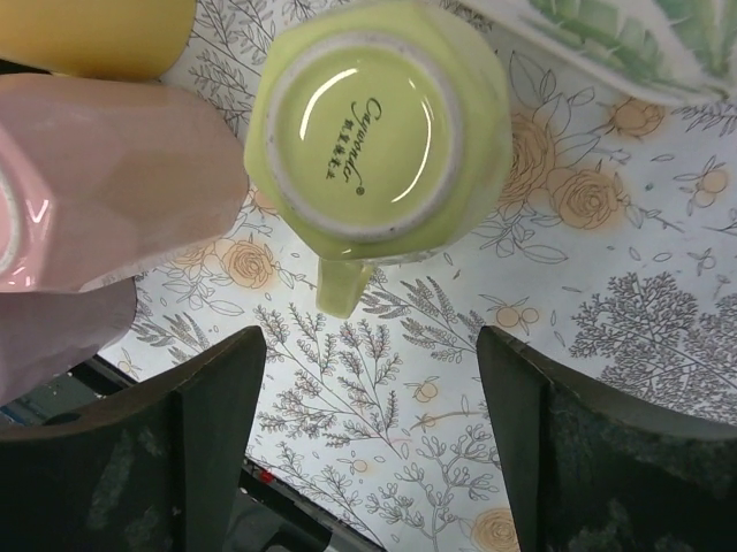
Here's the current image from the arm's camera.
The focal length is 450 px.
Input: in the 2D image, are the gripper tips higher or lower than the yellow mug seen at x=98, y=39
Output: lower
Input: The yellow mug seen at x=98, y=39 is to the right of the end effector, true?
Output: no
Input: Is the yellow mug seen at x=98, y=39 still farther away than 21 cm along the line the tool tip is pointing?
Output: no
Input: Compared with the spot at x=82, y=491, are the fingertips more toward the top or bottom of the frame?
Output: top
